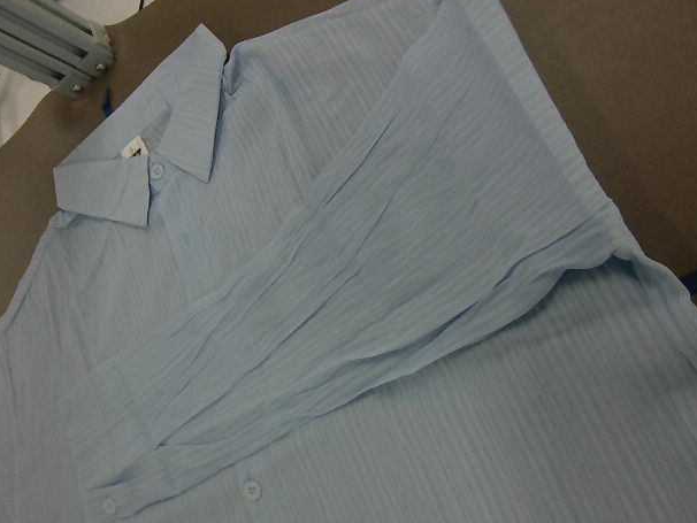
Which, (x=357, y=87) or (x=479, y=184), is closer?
(x=479, y=184)

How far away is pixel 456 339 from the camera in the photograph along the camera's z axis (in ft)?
0.989

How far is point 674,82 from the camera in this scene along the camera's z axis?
0.893 ft

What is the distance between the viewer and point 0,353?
1.657 ft

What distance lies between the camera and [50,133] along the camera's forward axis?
1.690 ft

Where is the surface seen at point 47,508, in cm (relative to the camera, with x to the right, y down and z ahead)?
(-25.4, 20.9, 44.5)

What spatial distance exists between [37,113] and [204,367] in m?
0.335

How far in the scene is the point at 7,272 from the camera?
518 millimetres

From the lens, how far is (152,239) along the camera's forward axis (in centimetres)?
43.0

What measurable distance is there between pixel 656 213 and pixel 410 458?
18.7 cm

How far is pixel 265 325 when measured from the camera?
36.6 centimetres

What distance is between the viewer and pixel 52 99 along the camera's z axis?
1.692 feet

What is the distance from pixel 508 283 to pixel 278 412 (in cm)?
17.1

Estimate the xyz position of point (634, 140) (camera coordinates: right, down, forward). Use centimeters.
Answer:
(14.9, -6.3, 27.7)

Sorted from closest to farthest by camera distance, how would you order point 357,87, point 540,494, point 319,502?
point 540,494 → point 319,502 → point 357,87

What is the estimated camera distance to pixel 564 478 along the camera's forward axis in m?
0.269

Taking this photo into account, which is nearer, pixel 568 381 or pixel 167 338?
pixel 568 381

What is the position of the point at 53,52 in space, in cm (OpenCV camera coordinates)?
(-24.8, -17.6, 44.5)

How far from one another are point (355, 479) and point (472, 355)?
0.344ft

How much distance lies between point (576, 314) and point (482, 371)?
0.059 meters

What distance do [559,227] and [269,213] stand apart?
197 mm

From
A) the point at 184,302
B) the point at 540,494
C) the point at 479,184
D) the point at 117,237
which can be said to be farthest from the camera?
the point at 117,237

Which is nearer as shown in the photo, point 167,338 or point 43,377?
point 167,338
